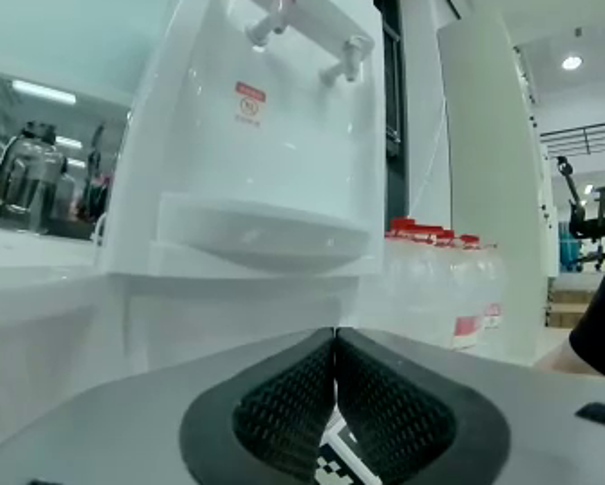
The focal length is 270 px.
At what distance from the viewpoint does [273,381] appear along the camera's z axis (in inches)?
2.96

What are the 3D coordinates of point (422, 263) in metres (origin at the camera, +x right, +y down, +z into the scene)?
(0.236, 0.046, 0.508)

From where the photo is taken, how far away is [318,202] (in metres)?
0.257

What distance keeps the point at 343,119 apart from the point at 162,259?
22.2 centimetres

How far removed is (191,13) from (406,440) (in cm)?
25.4

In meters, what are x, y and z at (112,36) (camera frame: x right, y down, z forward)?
(-0.383, -0.377, 0.381)

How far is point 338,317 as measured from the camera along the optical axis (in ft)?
1.060

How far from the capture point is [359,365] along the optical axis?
0.091 m

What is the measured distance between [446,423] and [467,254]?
2.274ft

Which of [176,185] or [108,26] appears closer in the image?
[176,185]

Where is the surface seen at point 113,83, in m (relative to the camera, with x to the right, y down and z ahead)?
(-0.351, -0.272, 0.393)

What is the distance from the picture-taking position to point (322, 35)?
236 millimetres

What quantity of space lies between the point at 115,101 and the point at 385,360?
550 mm

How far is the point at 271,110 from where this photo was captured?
219 millimetres

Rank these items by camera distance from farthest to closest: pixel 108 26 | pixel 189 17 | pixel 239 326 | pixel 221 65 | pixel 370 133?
pixel 108 26 → pixel 370 133 → pixel 239 326 → pixel 221 65 → pixel 189 17

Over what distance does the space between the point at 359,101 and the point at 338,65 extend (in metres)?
0.048

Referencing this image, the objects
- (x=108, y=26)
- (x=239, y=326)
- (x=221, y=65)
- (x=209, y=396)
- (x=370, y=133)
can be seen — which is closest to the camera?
(x=209, y=396)

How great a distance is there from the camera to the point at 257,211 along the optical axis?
174 mm

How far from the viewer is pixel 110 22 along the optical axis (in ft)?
1.237

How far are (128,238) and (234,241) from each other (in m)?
0.064

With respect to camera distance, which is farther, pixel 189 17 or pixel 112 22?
pixel 112 22

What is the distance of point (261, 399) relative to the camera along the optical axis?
7.1cm
